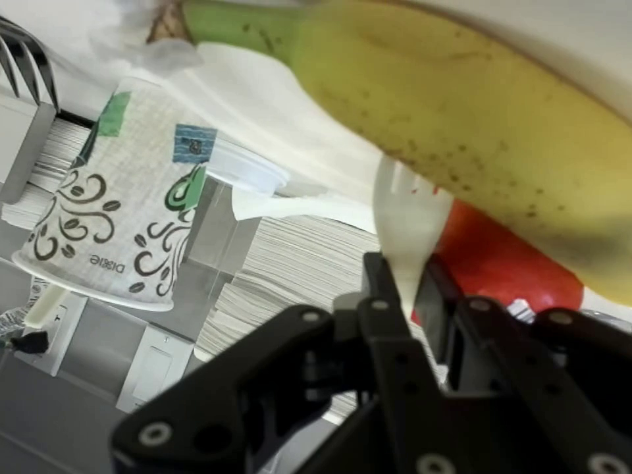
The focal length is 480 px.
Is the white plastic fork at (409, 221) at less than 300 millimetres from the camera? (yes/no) yes
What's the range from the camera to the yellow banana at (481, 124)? 5 inches
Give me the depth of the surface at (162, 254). 10 inches
